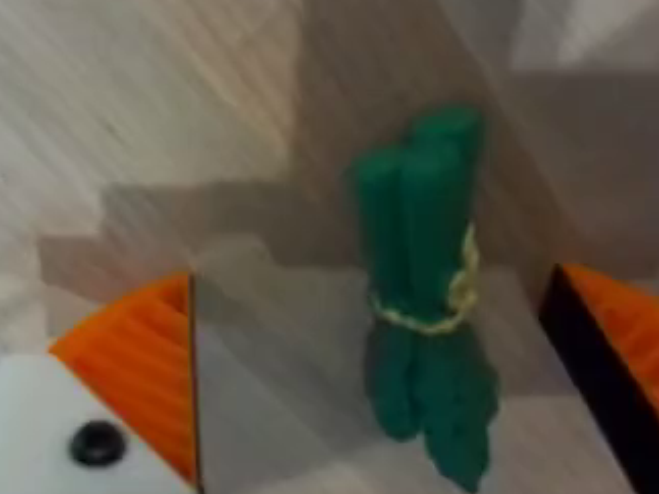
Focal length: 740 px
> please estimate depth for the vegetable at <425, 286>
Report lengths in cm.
approximately 18 centimeters
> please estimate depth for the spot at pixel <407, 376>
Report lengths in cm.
approximately 20 centimeters
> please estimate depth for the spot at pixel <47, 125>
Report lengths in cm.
approximately 16 centimeters
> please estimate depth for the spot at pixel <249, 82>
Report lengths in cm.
approximately 17 centimeters
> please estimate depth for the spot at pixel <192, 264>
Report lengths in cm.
approximately 19 centimeters
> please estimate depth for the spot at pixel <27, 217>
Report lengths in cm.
approximately 18 centimeters
